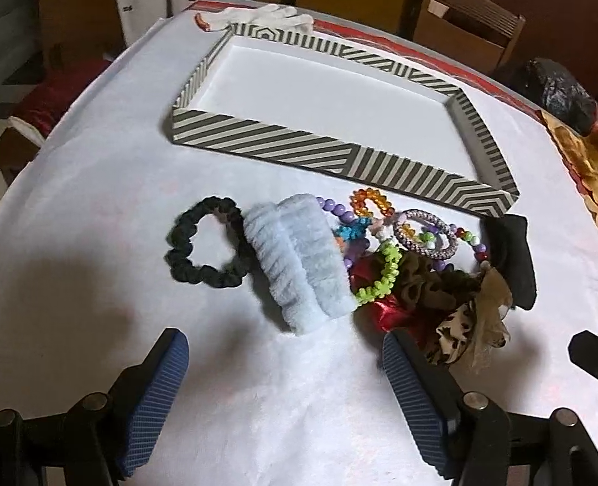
Depth order question: does point (504, 34) come after point (21, 407) going away from the camera?
Yes.
Point (364, 48) is how far from the camera? Roughly is fine.
I'd estimate 495 mm.
Between point (379, 470) and point (544, 40), which is further from where the shot was taken?
Looks like point (544, 40).
Point (363, 45) or point (204, 134), farther from camera?
Point (363, 45) is deeper.
Please determine how far apart point (379, 470) and point (21, 407) are. Roughly is fine.
roughly 224 mm
